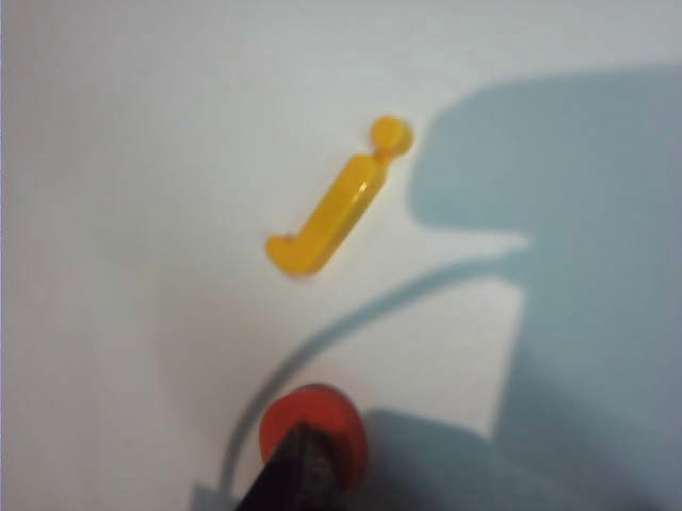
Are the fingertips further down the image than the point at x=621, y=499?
No.

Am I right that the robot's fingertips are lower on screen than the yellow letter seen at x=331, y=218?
Yes.

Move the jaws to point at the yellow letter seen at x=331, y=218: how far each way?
Right by 0.5 cm, up by 3.6 cm.

